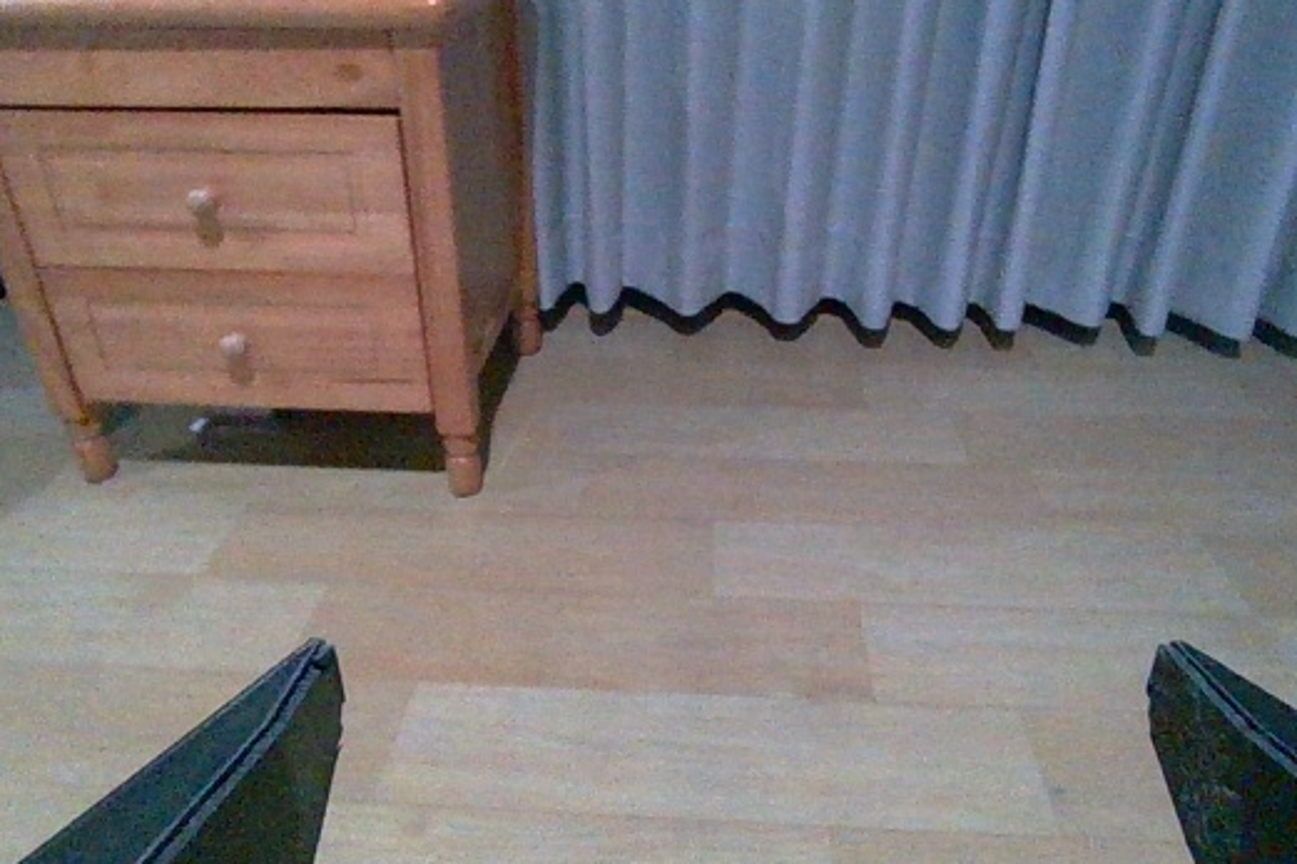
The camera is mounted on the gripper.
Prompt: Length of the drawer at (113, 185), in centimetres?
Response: 36.4 cm.

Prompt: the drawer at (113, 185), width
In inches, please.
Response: 5.4 in.

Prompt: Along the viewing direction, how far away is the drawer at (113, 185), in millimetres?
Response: 879 mm.

